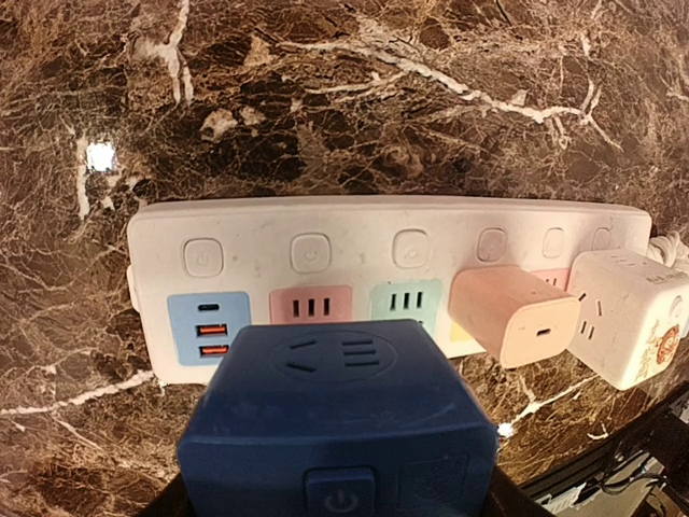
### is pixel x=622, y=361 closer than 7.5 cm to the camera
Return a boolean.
false

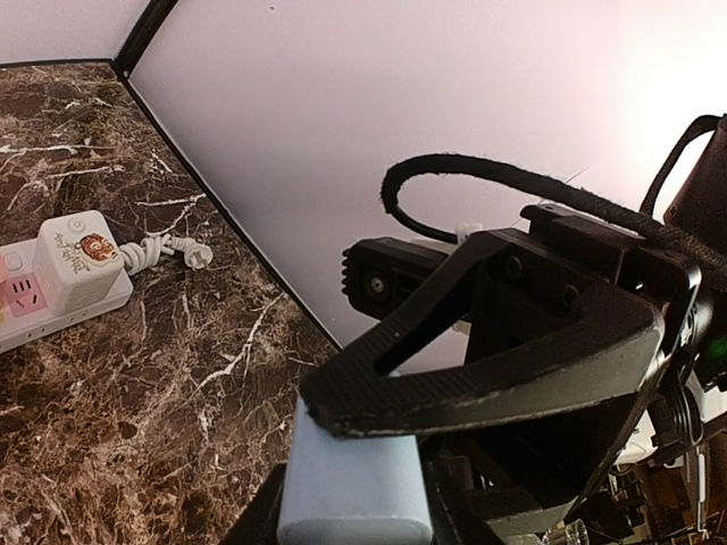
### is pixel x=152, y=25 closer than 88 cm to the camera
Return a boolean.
true

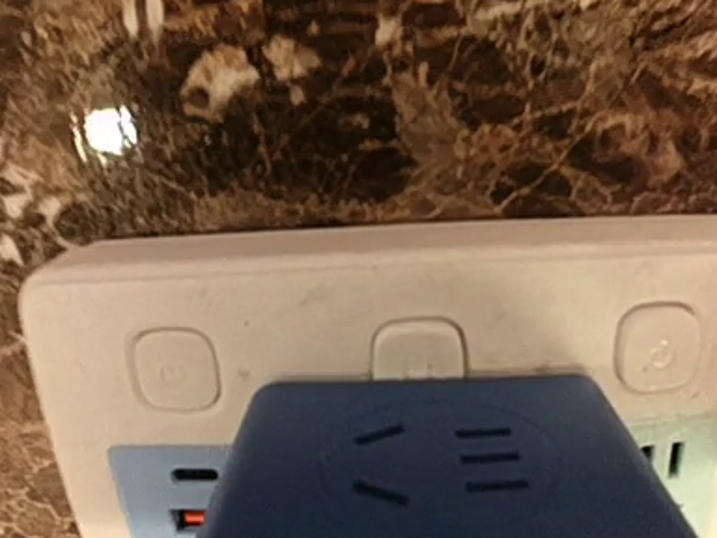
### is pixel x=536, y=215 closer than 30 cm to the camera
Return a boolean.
true

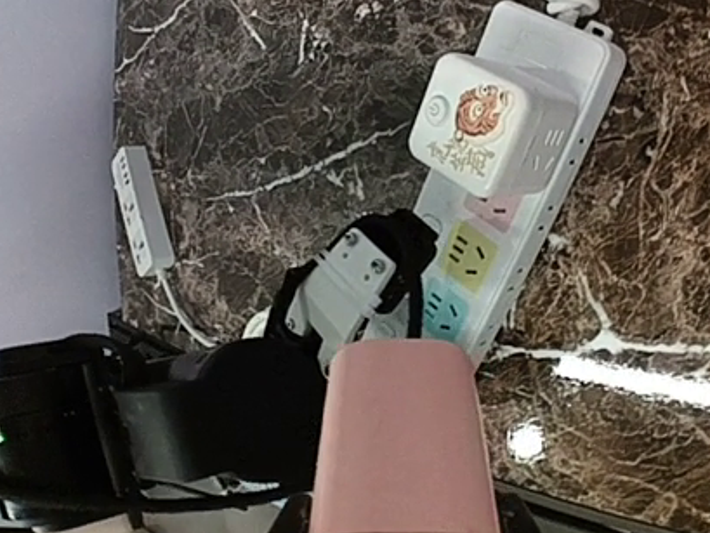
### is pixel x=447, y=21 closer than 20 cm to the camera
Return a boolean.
false

